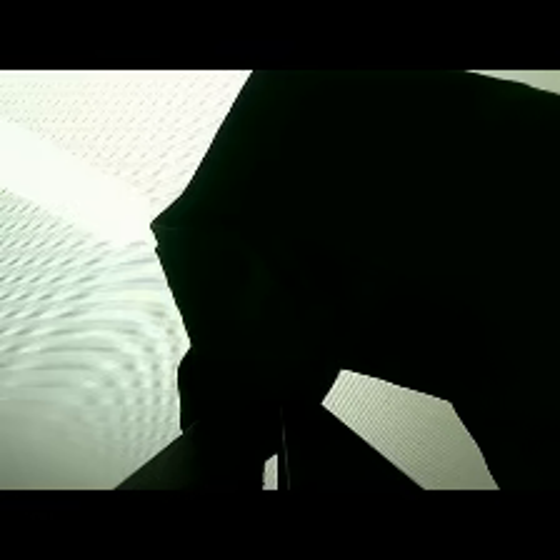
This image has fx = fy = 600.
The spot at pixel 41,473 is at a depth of 25cm.
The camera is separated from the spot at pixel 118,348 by 24cm.
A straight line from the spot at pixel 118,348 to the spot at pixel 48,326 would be 3cm long.
